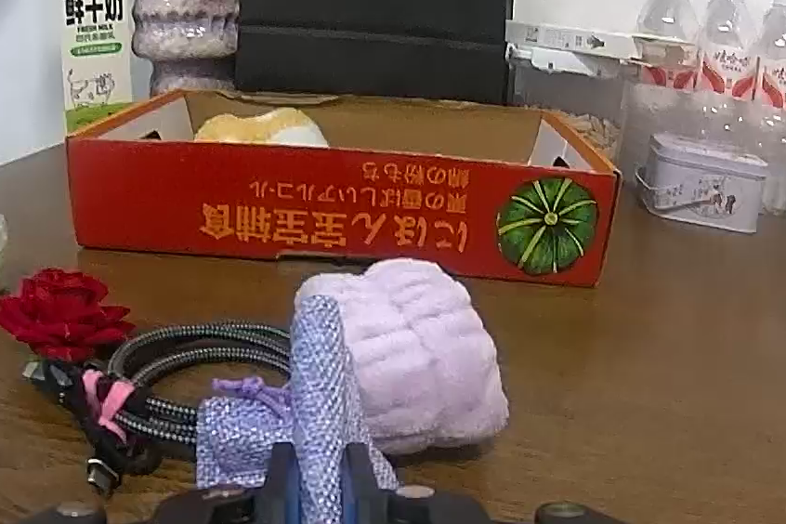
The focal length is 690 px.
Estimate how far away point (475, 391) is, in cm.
21.7
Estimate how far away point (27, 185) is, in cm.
56.1
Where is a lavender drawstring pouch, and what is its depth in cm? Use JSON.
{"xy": [321, 454], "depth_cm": 12.6}
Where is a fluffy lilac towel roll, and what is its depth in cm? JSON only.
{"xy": [414, 361], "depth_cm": 21.5}
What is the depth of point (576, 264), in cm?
37.9
